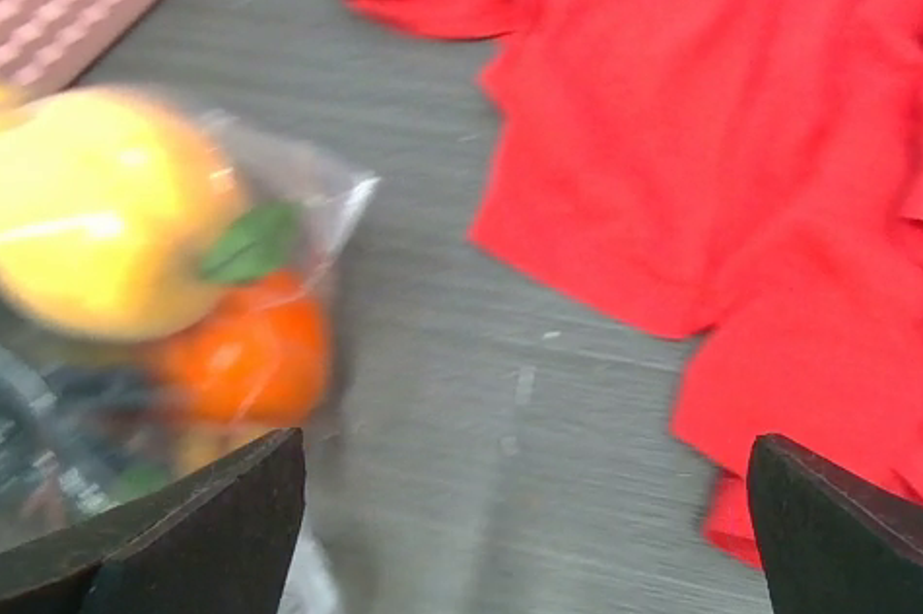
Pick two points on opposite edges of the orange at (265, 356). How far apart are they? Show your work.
Physical span ≈ 6.2 cm
Opposite edges: (181, 399), (327, 326)
Span in pixels = √((327 − 181)² + (399 − 326)²) = 163 px
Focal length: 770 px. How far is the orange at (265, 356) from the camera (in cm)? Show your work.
Distance = focal length × physical span / span in pixels = 770 × 6.2 / 163 = 29.3 cm
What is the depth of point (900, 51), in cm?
32.9
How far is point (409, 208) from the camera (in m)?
0.357
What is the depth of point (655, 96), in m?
0.338
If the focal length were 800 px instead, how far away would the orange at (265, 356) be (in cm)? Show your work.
Distance = focal length × physical span / span in pixels = 800 × 6.2 / 163 = 30.4 cm
